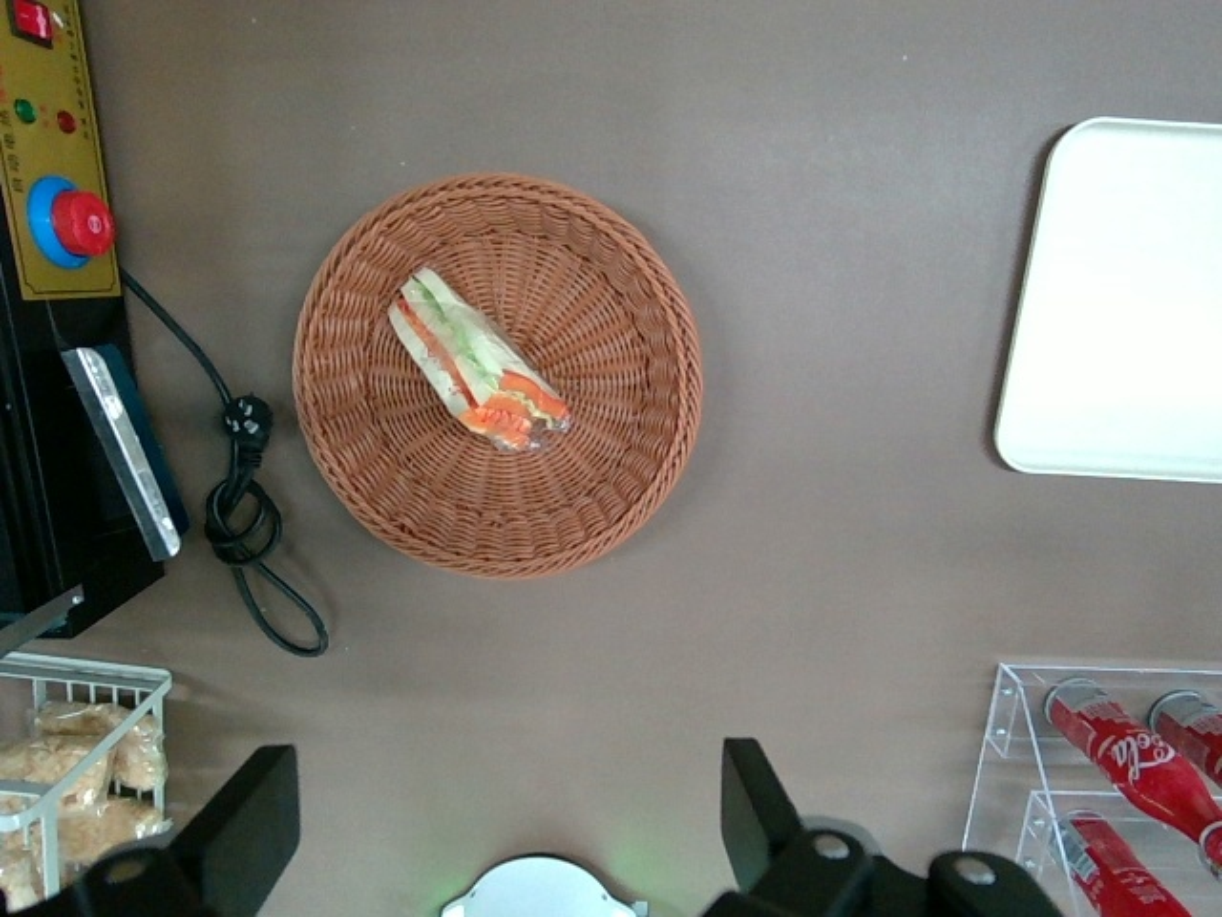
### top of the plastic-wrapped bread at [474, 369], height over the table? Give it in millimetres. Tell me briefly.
Its top is 72mm up.

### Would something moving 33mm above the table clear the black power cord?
no

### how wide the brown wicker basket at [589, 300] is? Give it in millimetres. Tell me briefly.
I'd estimate 293mm.

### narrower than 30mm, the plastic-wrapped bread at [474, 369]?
no

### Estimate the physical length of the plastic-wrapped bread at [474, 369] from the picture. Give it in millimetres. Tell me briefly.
152mm, roughly.

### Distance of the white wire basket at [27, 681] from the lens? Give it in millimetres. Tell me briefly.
Roughly 644mm.

